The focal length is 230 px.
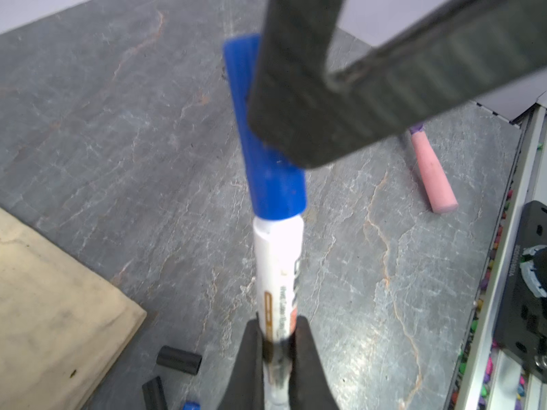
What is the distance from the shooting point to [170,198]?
257 millimetres

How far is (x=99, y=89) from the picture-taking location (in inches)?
12.28

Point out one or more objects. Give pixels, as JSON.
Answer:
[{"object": "blue cap", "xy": [270, 170]}]

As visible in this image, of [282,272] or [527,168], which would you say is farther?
[527,168]

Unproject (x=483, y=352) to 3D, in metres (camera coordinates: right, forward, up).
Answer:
(0.205, 0.227, -0.134)

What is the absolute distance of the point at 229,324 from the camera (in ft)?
0.70

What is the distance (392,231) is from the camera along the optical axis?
0.27 meters

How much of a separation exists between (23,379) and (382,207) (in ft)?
1.18

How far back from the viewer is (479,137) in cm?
35.0

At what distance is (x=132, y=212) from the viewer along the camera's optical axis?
246 millimetres

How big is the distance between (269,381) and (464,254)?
0.30 meters

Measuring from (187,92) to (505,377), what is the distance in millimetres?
468

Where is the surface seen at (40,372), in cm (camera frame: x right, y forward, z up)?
(-18.2, 18.0, -12.2)

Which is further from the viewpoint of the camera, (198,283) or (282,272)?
(198,283)

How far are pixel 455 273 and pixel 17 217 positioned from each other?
0.46 meters

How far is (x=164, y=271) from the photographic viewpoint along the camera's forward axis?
0.739 ft

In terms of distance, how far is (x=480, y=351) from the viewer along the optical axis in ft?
0.74

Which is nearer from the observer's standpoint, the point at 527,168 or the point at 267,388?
the point at 267,388
